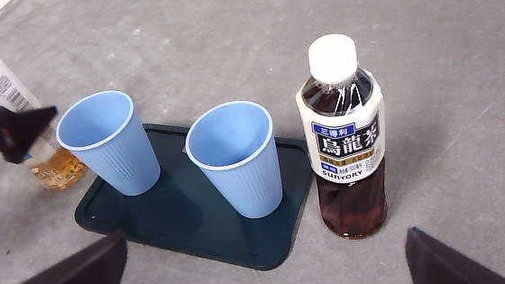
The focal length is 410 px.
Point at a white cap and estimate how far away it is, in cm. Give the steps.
Position in the image: (332, 51)
Edges: (332, 34), (332, 83)
Span in pixels = 83 - 34 = 49 px
Actual span ≈ 3.3 cm
Depth = focal length * actual span / span in pixels = 410 * 3.3 / 49 = 27.6 cm
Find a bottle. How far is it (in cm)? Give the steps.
Position in the image: (340, 100)
Edges: (307, 144), (384, 127)
Span in pixels = sqrt((384 - 307)^2 + (144 - 127)^2) = 79 px
Actual span ≈ 5.7 cm
Depth = focal length * actual span / span in pixels = 410 * 5.7 / 79 = 29.6 cm
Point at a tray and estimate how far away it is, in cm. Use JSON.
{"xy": [181, 215], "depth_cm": 45.2}
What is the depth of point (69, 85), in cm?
66.3
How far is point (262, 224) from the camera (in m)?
0.424
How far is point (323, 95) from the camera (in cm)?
27.8
